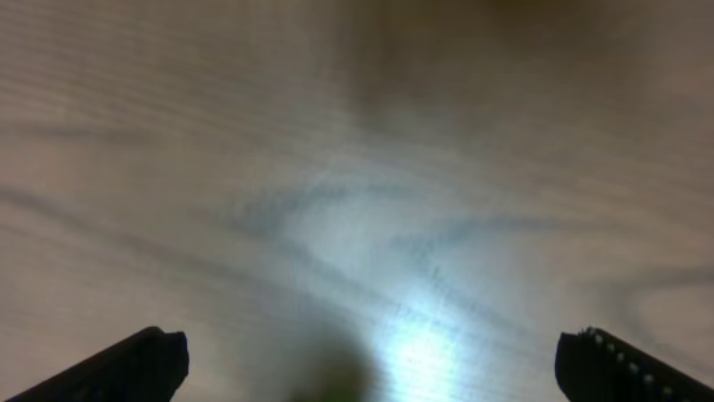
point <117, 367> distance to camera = 8.0 centimetres.
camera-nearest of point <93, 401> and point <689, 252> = Point <93, 401>.
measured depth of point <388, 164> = 22.5 centimetres.
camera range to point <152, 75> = 23.2 centimetres.
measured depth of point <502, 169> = 21.7 centimetres.
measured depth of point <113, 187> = 25.0 centimetres.
